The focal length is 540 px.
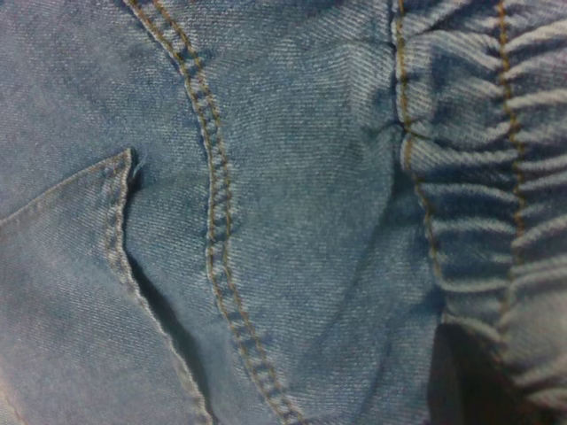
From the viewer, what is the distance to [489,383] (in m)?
0.098

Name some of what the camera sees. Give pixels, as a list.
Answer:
- pants (292,177)
- gathered waistband (496,204)

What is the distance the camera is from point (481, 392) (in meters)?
0.095

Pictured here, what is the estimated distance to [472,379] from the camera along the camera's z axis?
3.91 inches

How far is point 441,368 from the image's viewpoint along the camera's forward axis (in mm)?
114

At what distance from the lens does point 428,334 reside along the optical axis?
5.06 inches

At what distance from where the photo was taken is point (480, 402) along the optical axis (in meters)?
0.092
